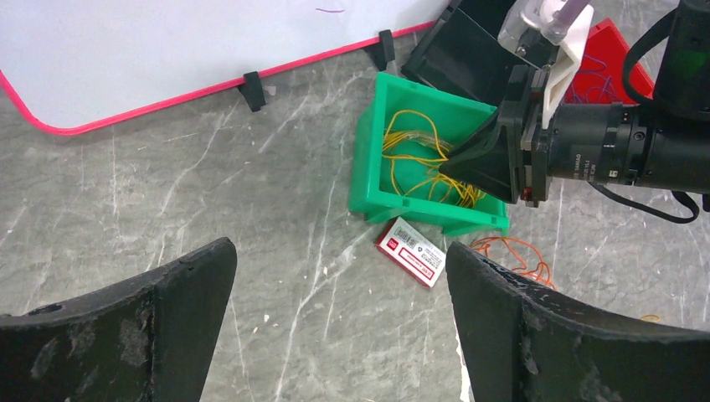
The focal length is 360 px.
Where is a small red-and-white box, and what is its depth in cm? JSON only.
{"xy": [405, 246], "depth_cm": 35.9}
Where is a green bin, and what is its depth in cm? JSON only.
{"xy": [457, 113], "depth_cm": 35.8}
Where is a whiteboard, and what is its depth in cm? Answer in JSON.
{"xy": [105, 60], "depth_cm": 27.7}
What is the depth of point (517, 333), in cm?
8.4
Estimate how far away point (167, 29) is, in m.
0.29
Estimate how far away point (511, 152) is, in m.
0.27
